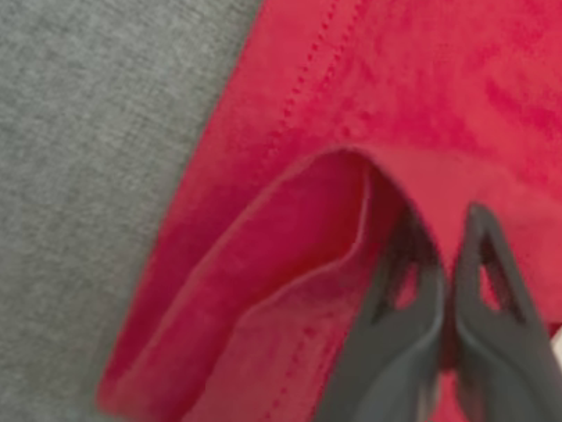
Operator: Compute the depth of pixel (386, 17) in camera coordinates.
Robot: 14.1 cm
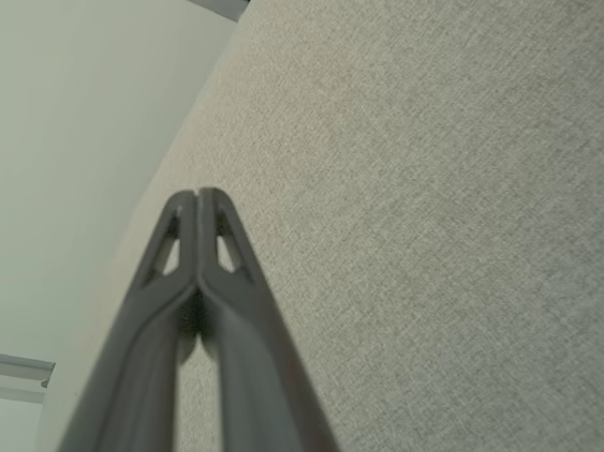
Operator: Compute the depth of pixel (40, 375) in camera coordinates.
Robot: 123.7 cm
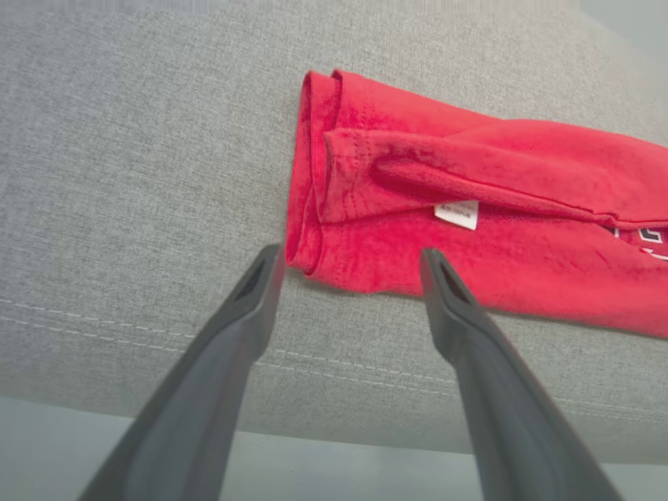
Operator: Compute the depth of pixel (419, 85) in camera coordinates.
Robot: 21.1 cm
